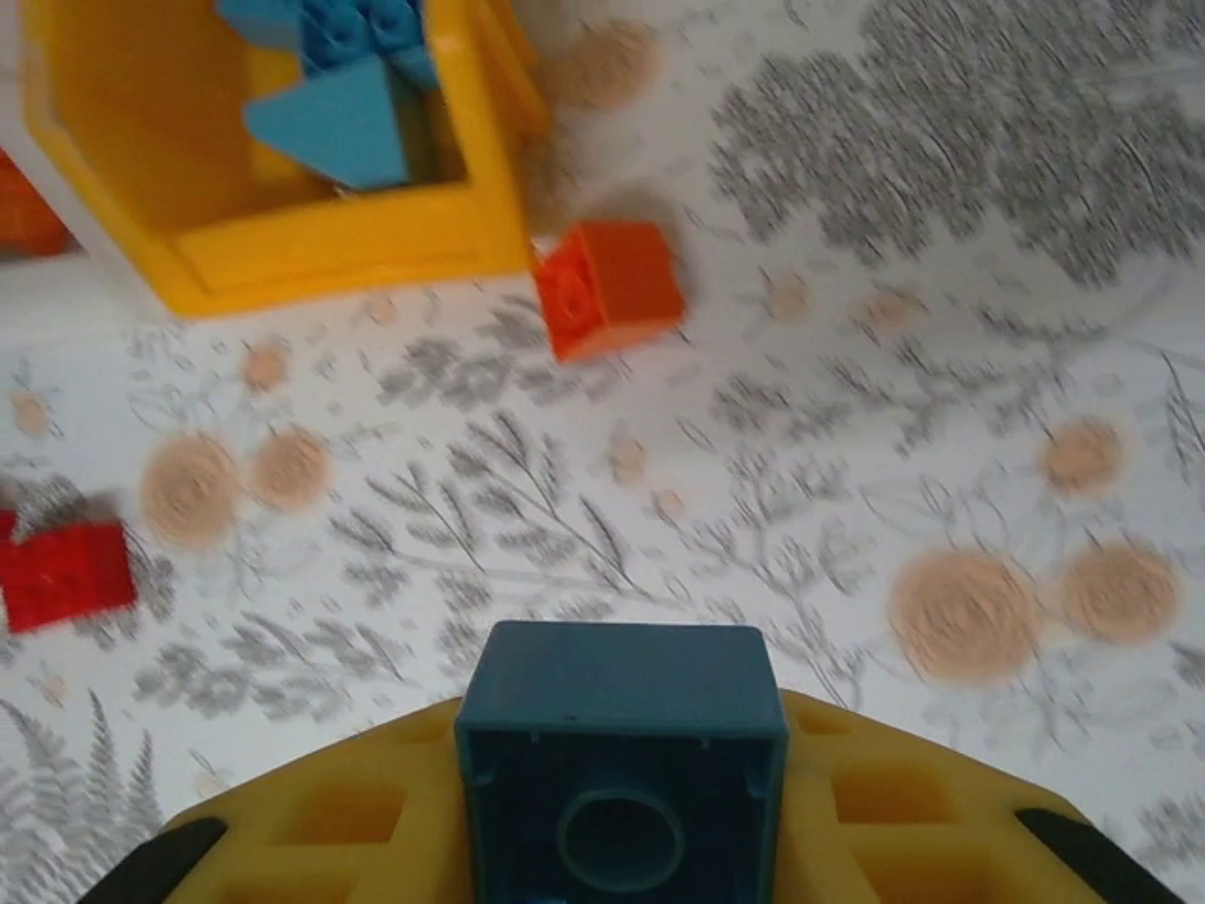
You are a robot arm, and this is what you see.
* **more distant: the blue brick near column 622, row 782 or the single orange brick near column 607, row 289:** single orange brick
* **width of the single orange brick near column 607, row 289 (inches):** 1.6
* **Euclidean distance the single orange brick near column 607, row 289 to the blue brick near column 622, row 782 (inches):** 6.2
